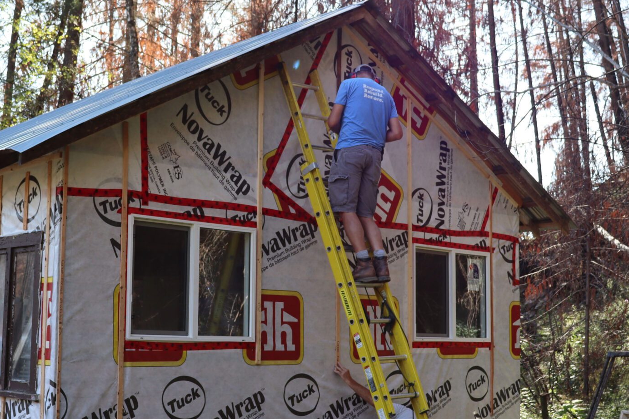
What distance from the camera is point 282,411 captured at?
704cm

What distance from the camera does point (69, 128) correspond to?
541 cm

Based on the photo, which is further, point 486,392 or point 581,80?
point 486,392

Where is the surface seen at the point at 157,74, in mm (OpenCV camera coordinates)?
(-1714, -1471, 8714)

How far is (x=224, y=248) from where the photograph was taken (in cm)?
685

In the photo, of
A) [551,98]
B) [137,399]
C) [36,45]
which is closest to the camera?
[137,399]

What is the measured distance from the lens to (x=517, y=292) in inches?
373

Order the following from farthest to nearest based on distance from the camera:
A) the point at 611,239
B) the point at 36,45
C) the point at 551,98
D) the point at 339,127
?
the point at 36,45, the point at 611,239, the point at 551,98, the point at 339,127

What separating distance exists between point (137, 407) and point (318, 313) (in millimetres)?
2043

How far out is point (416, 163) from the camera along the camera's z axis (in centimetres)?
861

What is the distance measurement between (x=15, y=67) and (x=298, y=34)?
48.7 ft

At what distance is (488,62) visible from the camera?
1086 cm

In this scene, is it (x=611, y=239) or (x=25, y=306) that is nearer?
(x=25, y=306)

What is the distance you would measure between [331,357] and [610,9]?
41.4 ft

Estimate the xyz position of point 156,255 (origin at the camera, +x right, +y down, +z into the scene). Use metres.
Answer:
(-1.27, 0.37, 6.39)

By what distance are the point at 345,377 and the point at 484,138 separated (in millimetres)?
3128

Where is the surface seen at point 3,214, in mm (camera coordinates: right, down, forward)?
(-2556, 40, 6454)

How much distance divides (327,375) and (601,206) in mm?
5924

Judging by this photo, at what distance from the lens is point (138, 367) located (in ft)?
20.0

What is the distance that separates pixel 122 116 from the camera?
5.85m

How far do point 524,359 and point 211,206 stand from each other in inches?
307

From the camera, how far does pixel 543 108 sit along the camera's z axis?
7.88 meters
